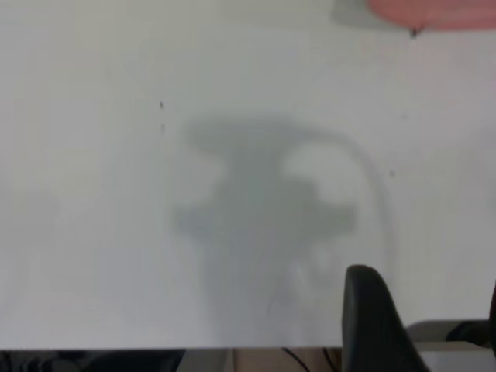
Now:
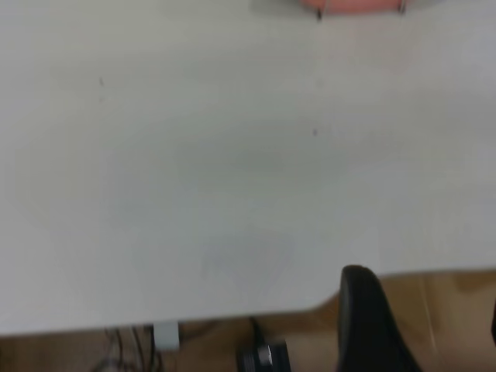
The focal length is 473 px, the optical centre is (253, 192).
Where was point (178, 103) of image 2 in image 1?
[242, 193]
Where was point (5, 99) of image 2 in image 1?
[31, 178]
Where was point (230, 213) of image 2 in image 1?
[308, 343]
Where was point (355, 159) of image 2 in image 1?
[462, 284]
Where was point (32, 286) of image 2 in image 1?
out of view
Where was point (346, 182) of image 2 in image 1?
[448, 314]
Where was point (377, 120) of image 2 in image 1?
out of view
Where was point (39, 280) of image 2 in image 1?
out of view
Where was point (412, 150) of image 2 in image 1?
out of view
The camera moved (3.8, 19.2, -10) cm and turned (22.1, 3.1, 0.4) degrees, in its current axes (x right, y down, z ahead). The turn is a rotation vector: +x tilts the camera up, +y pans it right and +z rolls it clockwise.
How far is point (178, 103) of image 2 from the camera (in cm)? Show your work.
In image 1: (242, 193)
Lens distortion: small
With the camera's turn undone = (242, 193) rotated by (-22.1, -3.1, -0.4) degrees = (215, 386)
Disparity in y = 386 − 103 = 283 px
Pixels from centre = 386 − 192 = 194 px
Depth = (focal length × move down − pixels from centre × move ahead) / disparity = (473 × 19.2 − 194 × (-10)) / 283 = (9081.6 − (-1940)) / 283 = 11021.6 / 283 = 38.9 cm
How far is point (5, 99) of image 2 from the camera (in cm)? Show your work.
In image 1: (31, 178)
Lens distortion: small
With the camera's turn undone = (31, 178) rotated by (-22.1, -3.1, -0.4) degrees = (-17, 372)
Disparity in y = 372 − 99 = 273 px
Pixels from centre = 372 − 192 = 180 px
Depth = (focal length × move down − pixels from centre × move ahead) / disparity = (473 × 19.2 − 180 × (-10)) / 273 = (9081.6 − (-1800)) / 273 = 10881.6 / 273 = 39.9 cm
